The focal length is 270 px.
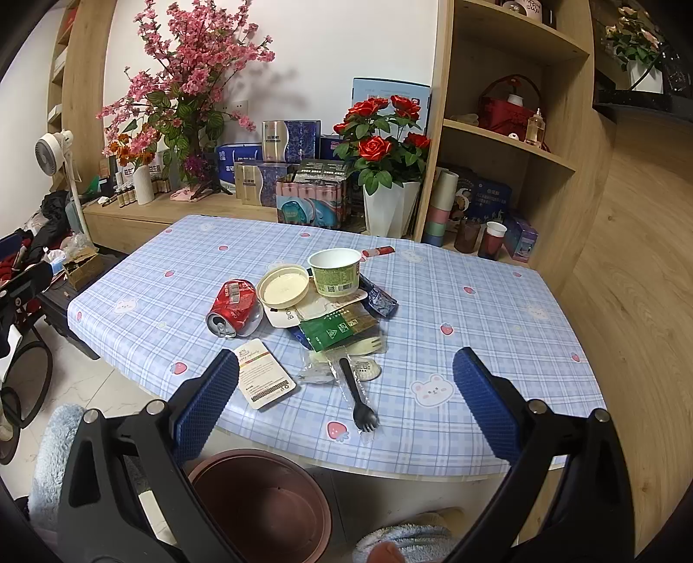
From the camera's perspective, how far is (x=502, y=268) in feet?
2.236

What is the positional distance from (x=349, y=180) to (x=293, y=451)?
0.769 metres

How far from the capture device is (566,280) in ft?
2.141

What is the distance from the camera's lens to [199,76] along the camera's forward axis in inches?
24.67

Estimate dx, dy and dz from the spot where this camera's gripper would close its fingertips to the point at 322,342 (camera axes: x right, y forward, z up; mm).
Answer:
(-36, 237, -54)

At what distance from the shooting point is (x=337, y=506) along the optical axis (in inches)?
21.08

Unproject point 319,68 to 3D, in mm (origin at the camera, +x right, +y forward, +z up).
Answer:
(-110, 816, 828)

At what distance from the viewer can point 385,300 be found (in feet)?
1.495

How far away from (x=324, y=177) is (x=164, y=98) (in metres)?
0.826

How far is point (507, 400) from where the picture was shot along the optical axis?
6.9cm

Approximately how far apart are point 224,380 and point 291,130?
0.932 m

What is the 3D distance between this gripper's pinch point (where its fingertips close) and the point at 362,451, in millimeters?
238

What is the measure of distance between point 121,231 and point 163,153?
0.464 m

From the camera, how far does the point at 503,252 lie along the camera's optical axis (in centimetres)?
81.2

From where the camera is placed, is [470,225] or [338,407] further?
[470,225]

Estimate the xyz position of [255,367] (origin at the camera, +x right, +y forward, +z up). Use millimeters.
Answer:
(-132, 354, -130)

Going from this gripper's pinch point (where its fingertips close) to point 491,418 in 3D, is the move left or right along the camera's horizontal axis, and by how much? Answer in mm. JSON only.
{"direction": "right", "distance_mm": 48}

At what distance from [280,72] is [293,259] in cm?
85.8

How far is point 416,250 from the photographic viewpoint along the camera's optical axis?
710 mm

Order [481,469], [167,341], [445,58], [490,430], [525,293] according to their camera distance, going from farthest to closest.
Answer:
[525,293] → [445,58] → [167,341] → [481,469] → [490,430]

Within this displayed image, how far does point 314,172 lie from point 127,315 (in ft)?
2.332

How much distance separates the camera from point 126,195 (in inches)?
40.15

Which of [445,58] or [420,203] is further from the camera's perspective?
[420,203]

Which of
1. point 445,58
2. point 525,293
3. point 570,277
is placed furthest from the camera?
point 570,277

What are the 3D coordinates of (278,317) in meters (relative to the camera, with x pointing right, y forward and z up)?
(-0.108, 0.406, -0.062)

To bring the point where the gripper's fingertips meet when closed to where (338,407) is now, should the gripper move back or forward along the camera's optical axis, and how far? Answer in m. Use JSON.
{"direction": "forward", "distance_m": 0.202}

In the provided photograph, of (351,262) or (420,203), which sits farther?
(420,203)
